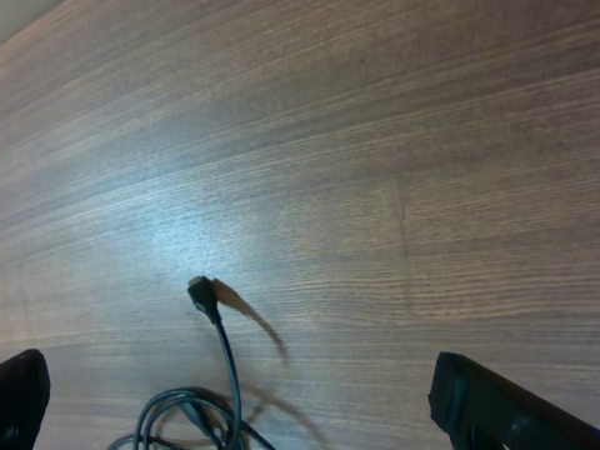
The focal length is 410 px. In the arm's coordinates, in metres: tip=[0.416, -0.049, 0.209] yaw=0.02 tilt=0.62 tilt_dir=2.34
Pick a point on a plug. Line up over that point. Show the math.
Plug: at (203, 296)
Going straight down, the gripper lands at: (382, 276)
Gap right in the picture ≈ -0.151 m
Gap up in the picture ≈ -0.026 m
Picture right, in the arm's axes = (cos(yaw), sin(yaw)) = (cos(0.02), sin(0.02)) = (1.000, 0.020)
Picture up, in the arm's axes = (-sin(yaw), cos(yaw)) = (-0.020, 1.000)
Move = gap right × picture right + gap up × picture up = -0.151 × (1.000, 0.020) + (-0.026) × (-0.020, 1.000) = (-0.150, -0.029) m
Goal = tip + move = (0.416, -0.049) + (-0.150, -0.029) = (0.266, -0.078) m
Length of the move = √((-0.150)² + (-0.029)²) = 0.153 m
Lined up to begin with (within 0.02 m)? 0.153 ≥ 0.02, so no
